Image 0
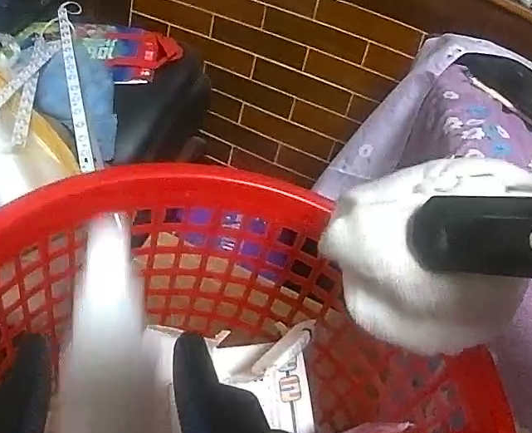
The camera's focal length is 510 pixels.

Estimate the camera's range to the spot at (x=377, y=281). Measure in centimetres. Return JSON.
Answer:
{"estimate_cm": 14.1}
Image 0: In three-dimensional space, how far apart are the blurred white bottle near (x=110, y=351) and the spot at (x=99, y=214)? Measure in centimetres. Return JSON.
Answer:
{"estimate_cm": 9.8}
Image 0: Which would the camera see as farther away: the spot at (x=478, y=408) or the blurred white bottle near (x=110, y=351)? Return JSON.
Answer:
{"estimate": "spot at (x=478, y=408)"}
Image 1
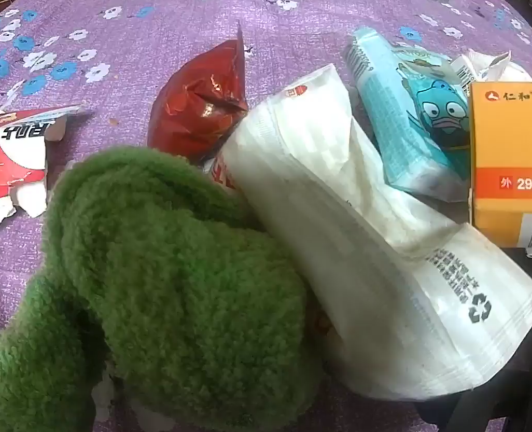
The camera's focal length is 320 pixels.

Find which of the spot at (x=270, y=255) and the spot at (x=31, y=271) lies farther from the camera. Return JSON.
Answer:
{"estimate": "spot at (x=31, y=271)"}
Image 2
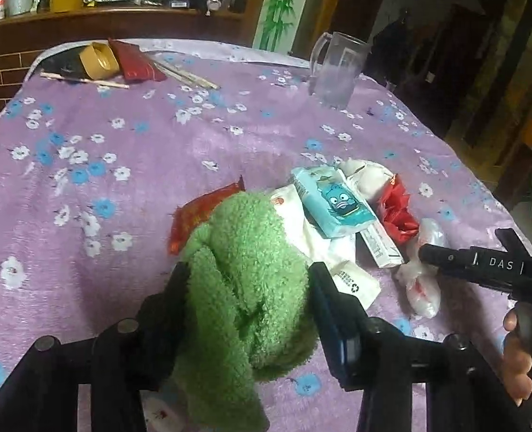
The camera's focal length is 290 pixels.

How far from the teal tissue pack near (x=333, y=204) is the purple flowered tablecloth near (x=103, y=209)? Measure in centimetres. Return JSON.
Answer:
{"estimate_cm": 20.8}
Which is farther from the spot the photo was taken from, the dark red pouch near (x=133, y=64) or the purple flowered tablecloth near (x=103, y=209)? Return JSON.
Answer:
{"estimate": "dark red pouch"}
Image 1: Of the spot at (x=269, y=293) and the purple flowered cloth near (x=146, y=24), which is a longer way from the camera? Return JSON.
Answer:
{"estimate": "purple flowered cloth near (x=146, y=24)"}
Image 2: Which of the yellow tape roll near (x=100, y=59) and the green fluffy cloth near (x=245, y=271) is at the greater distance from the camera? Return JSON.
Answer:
{"estimate": "yellow tape roll"}
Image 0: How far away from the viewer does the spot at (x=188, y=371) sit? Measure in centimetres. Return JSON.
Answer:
{"estimate_cm": 10.2}
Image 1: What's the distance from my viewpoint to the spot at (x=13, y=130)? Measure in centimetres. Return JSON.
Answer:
{"estimate_cm": 10.5}
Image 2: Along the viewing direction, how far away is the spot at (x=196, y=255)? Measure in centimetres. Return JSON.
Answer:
{"estimate_cm": 10.9}
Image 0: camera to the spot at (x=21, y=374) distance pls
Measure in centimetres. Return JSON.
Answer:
{"estimate_cm": 9.3}
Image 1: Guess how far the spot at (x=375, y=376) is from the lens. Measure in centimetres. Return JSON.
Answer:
{"estimate_cm": 6.7}
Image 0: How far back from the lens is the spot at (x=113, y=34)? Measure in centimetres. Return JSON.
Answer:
{"estimate_cm": 89.5}
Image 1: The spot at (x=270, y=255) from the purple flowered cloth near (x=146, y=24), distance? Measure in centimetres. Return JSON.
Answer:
{"estimate_cm": 23.5}
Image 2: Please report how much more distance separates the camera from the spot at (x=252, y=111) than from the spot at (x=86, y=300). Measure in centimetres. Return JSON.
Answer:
{"estimate_cm": 27.0}
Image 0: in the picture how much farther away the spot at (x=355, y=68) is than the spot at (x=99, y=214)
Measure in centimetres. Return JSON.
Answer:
{"estimate_cm": 72.0}
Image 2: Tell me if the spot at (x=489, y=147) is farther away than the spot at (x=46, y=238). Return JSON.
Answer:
{"estimate": true}
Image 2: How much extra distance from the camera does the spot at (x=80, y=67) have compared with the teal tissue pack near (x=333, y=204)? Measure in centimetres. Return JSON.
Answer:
{"estimate_cm": 12.5}
